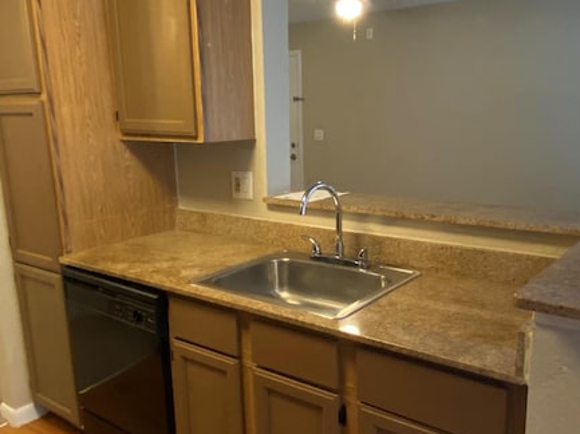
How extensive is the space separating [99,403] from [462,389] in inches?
64.2

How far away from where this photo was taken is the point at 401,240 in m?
2.15

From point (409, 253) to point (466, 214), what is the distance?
0.25 meters

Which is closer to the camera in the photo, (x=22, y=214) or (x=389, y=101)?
(x=22, y=214)

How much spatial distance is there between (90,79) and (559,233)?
190cm

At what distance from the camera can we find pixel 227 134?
238 centimetres

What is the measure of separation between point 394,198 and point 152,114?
1.06 m

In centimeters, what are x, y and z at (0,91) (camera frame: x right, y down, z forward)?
(-122, -53, 251)

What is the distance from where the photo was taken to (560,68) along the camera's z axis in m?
4.88

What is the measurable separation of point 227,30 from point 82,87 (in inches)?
25.7

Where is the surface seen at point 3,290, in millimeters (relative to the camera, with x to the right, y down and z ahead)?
(-1319, 338, 2691)

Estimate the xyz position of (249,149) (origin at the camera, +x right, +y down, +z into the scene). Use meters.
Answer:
(-0.17, -0.29, 2.56)

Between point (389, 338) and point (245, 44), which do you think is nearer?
point (389, 338)

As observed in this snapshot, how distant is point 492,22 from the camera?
518 cm

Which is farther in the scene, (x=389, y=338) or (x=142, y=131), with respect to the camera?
(x=142, y=131)

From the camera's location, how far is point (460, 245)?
6.60 ft

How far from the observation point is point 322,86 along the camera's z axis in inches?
251

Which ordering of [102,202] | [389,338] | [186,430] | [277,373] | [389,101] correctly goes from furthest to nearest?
[389,101]
[102,202]
[186,430]
[277,373]
[389,338]

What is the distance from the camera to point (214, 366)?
194cm

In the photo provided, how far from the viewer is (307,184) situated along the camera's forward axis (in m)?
6.72

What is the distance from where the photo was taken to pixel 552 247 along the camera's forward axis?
182 cm

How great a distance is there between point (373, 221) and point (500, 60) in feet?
11.9

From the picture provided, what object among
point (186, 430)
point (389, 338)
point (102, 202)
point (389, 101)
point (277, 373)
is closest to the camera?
point (389, 338)
